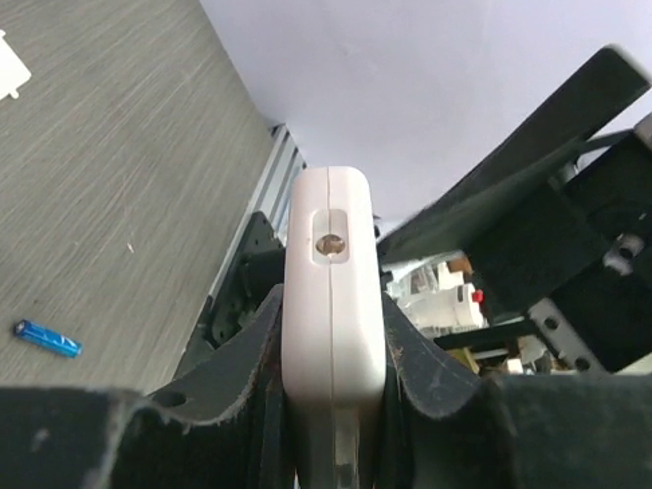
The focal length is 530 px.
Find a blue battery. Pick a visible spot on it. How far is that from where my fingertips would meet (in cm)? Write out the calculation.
Where the fingertips would meet: at (332, 297), depth ≈ 14.9 cm
Blue battery: at (40, 336), depth ≈ 31.6 cm
Forward = object depth − fingertip depth = 31.6 − 14.9 = 16.7 cm
Right of the fingertips ≈ -18.1 cm
Down from the fingertips ≈ 4.5 cm
Total distance = √(forward² + right² + down²) = √(16.7² + (-18.1)² + 4.5²) = 25.0 cm
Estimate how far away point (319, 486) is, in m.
0.092
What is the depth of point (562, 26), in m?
0.662
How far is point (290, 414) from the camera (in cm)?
8.1
